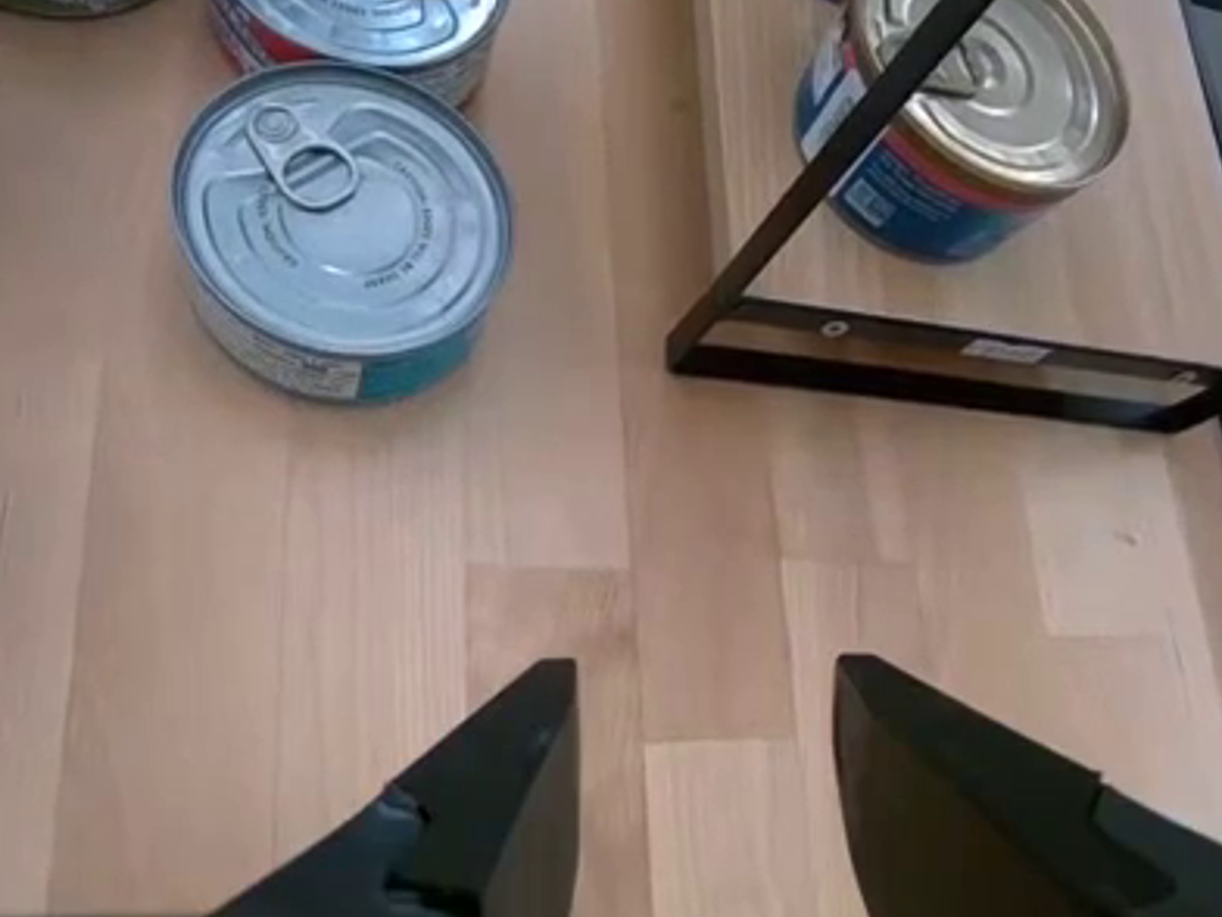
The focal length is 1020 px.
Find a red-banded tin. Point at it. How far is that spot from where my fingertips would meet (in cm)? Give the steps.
Where the fingertips would meet: pixel (708, 706), depth ≈ 10.9 cm
Red-banded tin: pixel (409, 23), depth ≈ 28.6 cm
Ahead = object depth - fingertip depth = 28.6 - 10.9 = 17.7 cm
Right of the fingertips ≈ -6.7 cm
Down from the fingertips ≈ -16.2 cm
Total distance = √(ahead² + right² + down²) = √(17.7² + (-6.7)² + (-16.2)²) = 24.9 cm
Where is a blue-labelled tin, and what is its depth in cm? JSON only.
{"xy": [1005, 132], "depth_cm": 26.6}
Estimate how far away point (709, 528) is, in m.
0.299
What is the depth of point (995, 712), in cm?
30.9
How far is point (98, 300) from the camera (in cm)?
26.4
